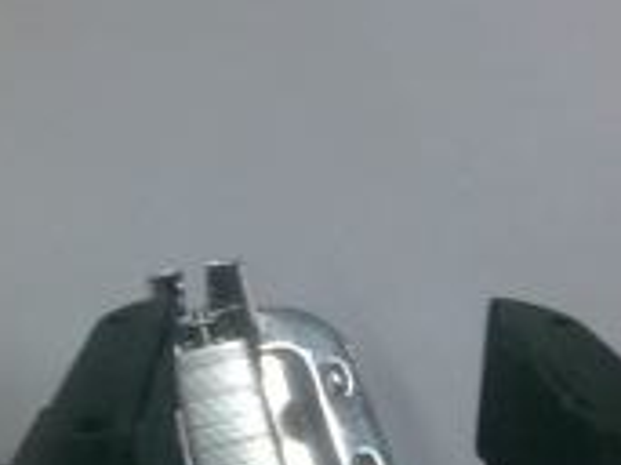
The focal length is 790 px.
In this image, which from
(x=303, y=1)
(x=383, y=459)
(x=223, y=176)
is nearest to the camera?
(x=383, y=459)

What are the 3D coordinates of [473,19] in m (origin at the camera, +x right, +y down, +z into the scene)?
(0.043, -0.056, 0.220)

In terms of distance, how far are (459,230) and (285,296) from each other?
0.043 metres

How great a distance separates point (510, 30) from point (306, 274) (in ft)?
0.312

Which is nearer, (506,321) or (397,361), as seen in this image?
(506,321)

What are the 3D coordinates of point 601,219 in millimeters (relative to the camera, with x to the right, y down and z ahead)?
(65, -2, 183)

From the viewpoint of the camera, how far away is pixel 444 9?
0.222 metres

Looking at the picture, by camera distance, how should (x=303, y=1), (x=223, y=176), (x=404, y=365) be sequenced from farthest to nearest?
(x=303, y=1) > (x=223, y=176) > (x=404, y=365)

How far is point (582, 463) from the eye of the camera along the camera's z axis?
74 millimetres

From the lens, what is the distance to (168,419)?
86mm

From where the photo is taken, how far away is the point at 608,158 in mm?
194

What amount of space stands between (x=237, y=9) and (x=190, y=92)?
0.108 ft

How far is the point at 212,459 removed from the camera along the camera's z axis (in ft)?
0.357

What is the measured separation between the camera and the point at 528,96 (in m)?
0.204

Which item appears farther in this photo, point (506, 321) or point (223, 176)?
point (223, 176)

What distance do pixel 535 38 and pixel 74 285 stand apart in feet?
0.446

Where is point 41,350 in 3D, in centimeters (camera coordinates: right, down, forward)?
(-5.4, 2.4, 15.4)

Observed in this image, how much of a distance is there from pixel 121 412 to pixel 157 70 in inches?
5.66

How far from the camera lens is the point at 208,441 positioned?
0.106 meters

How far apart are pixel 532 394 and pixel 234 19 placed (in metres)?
0.156

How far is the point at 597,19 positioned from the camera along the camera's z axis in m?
0.223

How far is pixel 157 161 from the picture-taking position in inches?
7.29

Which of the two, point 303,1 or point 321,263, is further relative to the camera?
point 303,1
